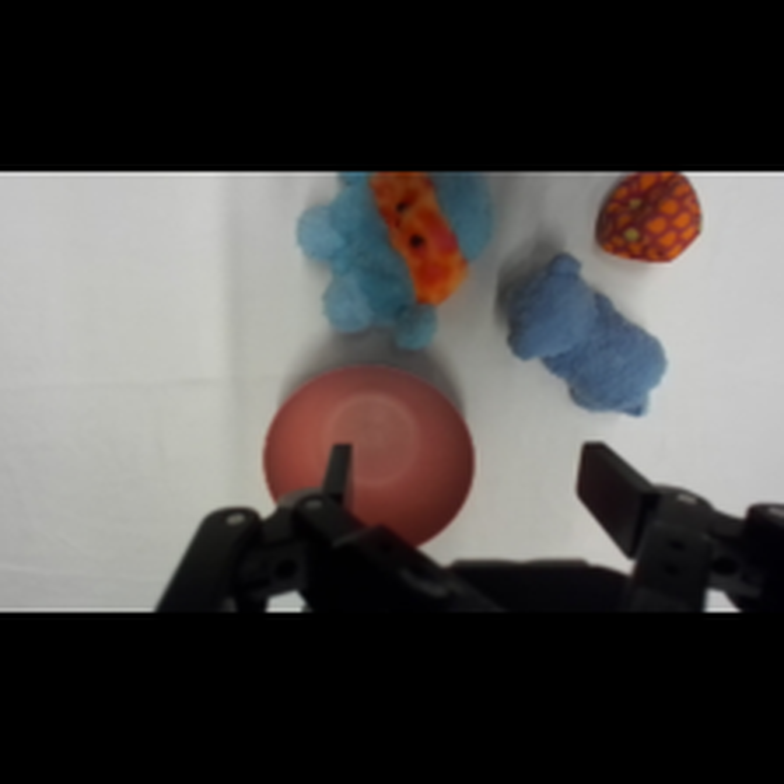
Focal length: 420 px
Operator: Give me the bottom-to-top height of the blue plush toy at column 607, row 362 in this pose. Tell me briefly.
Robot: It stands 7.4 centimeters high.
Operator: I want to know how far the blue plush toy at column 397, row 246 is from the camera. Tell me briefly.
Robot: About 29.5 centimeters from the camera.
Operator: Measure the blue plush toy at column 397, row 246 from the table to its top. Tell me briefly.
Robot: Its top is 7.6 centimeters up.
